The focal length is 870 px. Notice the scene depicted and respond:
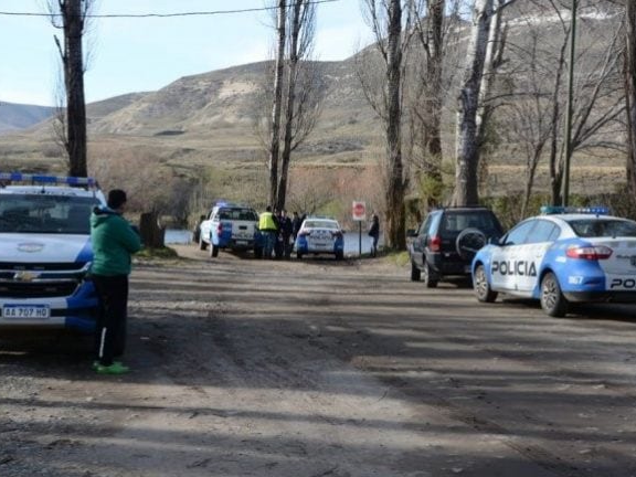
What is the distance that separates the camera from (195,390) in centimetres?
787

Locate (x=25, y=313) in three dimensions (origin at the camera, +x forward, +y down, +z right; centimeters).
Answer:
(866, 75, -293)

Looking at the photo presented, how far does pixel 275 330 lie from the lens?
11.7 m

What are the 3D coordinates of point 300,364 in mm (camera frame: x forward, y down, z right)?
(9155, 1337, -181)

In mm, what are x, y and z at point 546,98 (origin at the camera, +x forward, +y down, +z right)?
(32052, -5153, 8411)

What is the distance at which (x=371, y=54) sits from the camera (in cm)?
3487

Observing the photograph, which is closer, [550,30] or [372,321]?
[372,321]

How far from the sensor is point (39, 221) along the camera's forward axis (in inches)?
407

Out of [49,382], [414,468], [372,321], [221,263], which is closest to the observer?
[414,468]

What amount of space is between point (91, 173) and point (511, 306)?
4978cm

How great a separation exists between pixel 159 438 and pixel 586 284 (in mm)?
7850

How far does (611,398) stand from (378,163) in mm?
28623

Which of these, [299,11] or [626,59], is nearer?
[626,59]

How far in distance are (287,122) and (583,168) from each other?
18.4 meters

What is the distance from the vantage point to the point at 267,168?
40569 mm

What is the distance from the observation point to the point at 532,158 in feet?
102

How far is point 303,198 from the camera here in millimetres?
66866

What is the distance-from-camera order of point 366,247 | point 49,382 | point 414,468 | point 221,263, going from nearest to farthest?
point 414,468, point 49,382, point 221,263, point 366,247

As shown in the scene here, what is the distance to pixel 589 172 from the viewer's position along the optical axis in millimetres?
43377

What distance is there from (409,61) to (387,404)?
25952 mm

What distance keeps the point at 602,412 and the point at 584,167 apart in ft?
147

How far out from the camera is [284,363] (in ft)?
30.2

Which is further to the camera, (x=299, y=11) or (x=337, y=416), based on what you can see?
(x=299, y=11)
